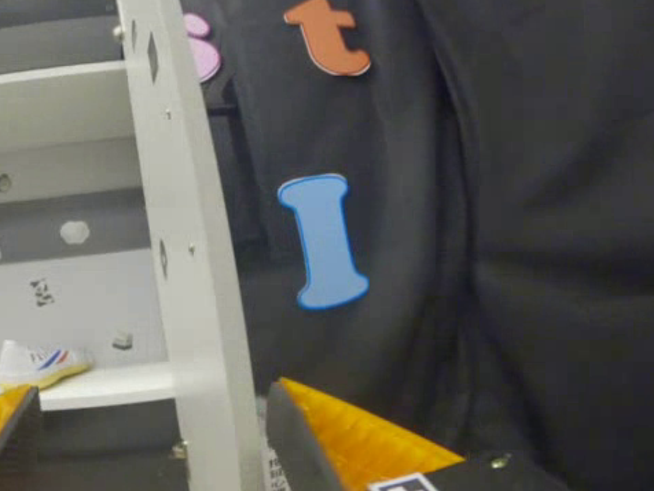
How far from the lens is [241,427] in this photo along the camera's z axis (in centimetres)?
21.8

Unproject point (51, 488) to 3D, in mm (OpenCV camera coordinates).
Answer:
(-332, 408, 442)

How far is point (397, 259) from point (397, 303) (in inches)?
4.49

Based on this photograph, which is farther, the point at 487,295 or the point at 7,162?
the point at 487,295

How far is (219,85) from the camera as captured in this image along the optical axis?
0.949m

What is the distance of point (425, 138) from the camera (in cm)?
111.1

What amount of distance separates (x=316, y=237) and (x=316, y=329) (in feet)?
0.744

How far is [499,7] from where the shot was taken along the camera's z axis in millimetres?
961

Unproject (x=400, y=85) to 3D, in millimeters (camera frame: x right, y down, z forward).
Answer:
(228, -466, 1120)

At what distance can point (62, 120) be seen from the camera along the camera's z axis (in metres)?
0.588

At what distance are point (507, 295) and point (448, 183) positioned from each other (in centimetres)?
35.8

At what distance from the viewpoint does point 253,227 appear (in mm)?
930

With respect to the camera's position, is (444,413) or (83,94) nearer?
(83,94)

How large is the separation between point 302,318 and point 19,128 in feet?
2.322

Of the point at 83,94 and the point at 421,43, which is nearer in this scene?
the point at 83,94

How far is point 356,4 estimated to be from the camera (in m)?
1.144

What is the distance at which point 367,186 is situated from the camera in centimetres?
104.9
